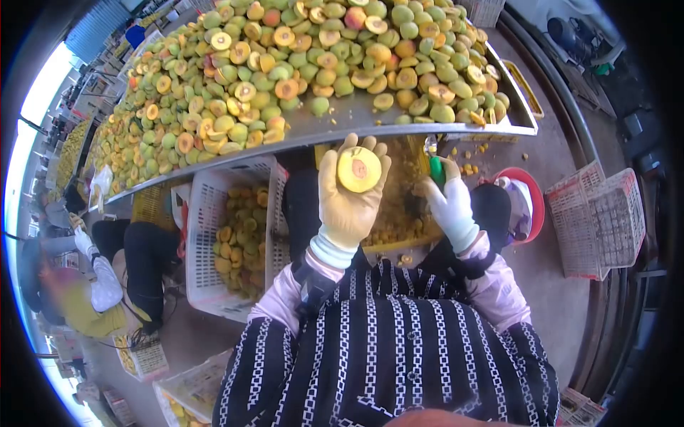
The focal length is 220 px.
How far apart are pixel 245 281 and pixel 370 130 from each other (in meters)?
0.730

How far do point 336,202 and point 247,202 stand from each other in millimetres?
718

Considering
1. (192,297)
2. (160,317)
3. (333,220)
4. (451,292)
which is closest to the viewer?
(333,220)

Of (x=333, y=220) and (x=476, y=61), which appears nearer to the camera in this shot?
(x=333, y=220)

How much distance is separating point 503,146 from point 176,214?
5.133 feet

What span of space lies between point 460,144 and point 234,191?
3.519 feet

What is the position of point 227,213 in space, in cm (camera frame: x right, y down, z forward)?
(-49.4, -0.5, 87.4)

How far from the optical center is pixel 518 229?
0.509 metres

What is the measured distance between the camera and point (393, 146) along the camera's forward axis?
0.843 meters

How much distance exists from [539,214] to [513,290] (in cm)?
52.2

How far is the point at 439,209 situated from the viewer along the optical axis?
0.970ft

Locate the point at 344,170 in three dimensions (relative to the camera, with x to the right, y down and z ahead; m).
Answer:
(0.007, -0.058, 0.283)

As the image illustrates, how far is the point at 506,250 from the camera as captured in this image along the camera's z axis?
2.486 ft

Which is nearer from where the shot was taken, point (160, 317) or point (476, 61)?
point (476, 61)

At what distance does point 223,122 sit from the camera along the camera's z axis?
0.479 metres

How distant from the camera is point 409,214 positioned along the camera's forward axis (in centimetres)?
71.3

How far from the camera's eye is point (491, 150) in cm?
86.3

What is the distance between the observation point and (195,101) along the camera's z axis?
18.49 inches

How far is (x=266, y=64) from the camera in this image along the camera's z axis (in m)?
0.453

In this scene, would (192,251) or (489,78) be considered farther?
(192,251)

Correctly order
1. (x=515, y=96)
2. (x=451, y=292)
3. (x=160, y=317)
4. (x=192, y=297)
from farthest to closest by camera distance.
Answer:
(x=160, y=317) > (x=192, y=297) > (x=515, y=96) > (x=451, y=292)

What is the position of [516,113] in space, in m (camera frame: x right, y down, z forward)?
(0.535, -0.306, 0.442)

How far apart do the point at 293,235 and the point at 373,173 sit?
26.2 cm
